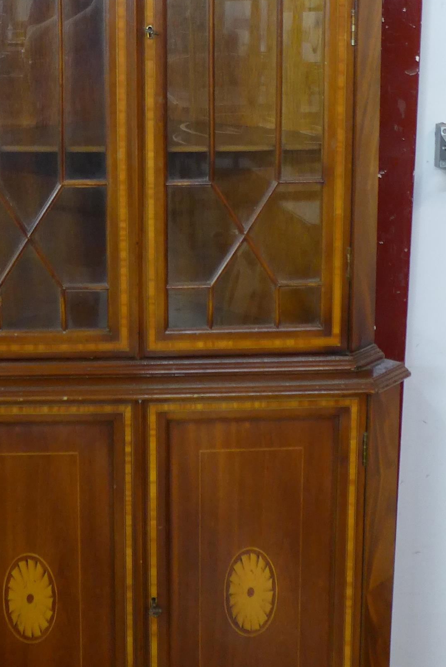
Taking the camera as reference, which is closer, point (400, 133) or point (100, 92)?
point (100, 92)

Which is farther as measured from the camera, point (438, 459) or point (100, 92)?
point (438, 459)

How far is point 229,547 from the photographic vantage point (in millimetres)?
1872

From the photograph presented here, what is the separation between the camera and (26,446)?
5.82ft

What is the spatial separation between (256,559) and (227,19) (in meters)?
0.99

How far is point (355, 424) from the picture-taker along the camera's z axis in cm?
182

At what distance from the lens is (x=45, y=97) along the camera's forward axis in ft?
5.32

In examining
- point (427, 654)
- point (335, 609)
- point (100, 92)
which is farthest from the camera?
point (427, 654)

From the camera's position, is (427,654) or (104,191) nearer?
(104,191)

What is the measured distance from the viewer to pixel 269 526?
73.7 inches

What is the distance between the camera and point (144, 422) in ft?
5.80

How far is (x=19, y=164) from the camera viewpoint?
1.65 m

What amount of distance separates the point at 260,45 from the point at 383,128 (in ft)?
1.47

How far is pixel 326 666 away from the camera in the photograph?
1967 mm

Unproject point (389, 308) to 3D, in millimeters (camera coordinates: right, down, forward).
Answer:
(351, -60, 2098)

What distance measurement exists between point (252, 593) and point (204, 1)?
109 cm

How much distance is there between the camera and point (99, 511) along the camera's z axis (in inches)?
71.9

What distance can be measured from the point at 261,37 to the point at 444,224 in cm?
66

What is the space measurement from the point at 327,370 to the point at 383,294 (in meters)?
0.37

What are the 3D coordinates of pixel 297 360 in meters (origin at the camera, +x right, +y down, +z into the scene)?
(0.13, 0.04, 1.79)

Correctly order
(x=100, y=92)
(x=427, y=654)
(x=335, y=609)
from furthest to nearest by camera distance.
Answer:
(x=427, y=654) > (x=335, y=609) > (x=100, y=92)

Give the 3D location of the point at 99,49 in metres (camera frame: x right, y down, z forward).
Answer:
(-0.21, -0.49, 1.60)

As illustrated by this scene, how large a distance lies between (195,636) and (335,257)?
2.48 feet
